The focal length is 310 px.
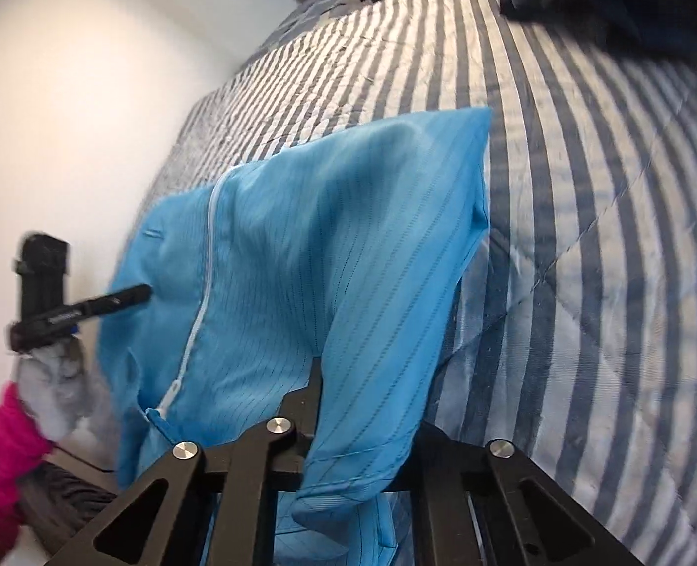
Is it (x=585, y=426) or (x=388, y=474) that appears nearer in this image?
(x=388, y=474)

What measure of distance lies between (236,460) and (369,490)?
33 mm

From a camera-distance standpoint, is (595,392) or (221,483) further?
(595,392)

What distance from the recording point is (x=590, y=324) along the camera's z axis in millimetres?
98

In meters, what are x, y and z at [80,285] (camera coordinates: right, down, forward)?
(-0.456, 0.001, 0.377)

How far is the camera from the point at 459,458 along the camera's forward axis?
65 millimetres

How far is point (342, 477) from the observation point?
6.2 cm

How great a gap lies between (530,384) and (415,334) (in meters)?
0.071

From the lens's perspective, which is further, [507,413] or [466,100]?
[466,100]

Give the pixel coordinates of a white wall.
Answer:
[75, 106]

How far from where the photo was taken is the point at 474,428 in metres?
0.111

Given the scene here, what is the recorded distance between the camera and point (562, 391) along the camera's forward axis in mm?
96

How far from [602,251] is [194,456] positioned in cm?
16.8

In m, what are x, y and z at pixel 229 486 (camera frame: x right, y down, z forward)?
(-0.026, 0.044, 0.053)

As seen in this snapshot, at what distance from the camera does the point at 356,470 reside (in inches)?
2.43

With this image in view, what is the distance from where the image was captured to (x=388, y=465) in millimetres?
62

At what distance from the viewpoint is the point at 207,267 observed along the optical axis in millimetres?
164
